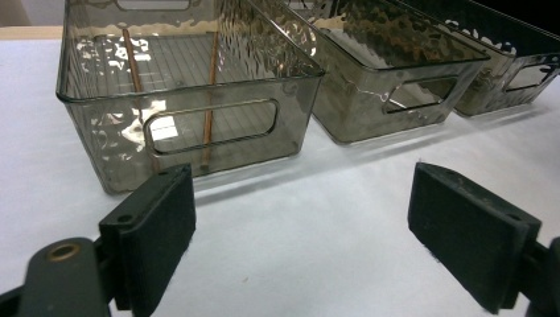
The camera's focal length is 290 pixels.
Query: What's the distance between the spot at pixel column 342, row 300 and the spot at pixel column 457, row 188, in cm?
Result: about 12.4 cm
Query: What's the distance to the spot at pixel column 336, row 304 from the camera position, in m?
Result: about 0.161 m
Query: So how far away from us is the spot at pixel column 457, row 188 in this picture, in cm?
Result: about 6.4 cm
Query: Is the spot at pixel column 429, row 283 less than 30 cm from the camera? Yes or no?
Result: yes
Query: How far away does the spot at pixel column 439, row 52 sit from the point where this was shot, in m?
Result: about 0.312 m
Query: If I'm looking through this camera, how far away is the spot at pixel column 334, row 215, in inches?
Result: about 8.1 in
